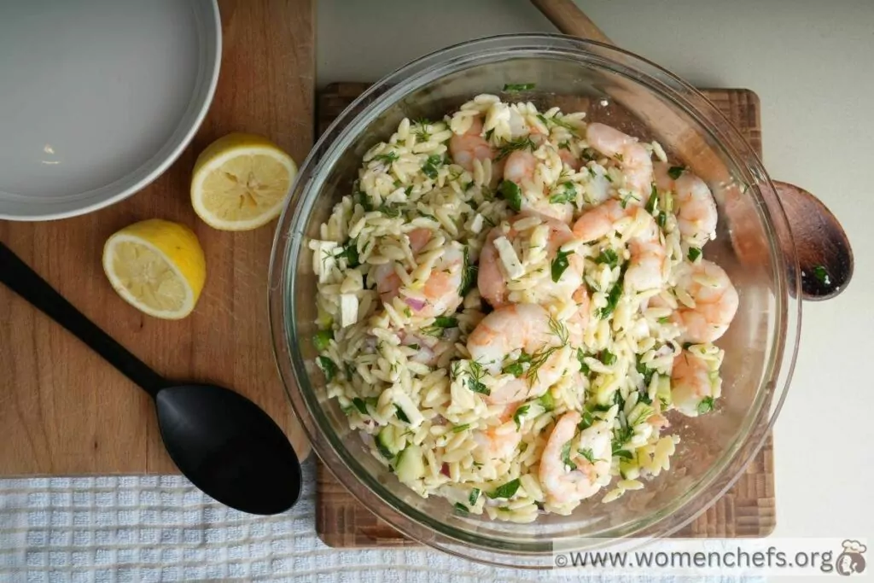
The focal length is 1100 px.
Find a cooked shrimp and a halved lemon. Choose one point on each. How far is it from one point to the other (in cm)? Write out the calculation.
Cooked shrimp: pixel (548, 287), depth ≈ 53.6 cm
Halved lemon: pixel (241, 182), depth ≈ 58.9 cm
Gap in the image plane ≈ 16.8 cm
Depth gap = 58.9 - 53.6 = 5.3 cm
Straight-line distance = √(gap in the image plane² + depth gap²) = √(16.8² + 5.3²) = 17.6 cm
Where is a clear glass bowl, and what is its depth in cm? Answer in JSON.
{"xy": [641, 117], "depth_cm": 60.9}
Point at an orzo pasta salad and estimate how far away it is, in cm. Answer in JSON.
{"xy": [519, 307], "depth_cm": 52.9}
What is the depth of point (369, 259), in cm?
55.7
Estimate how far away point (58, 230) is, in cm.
61.3
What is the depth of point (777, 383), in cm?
57.4
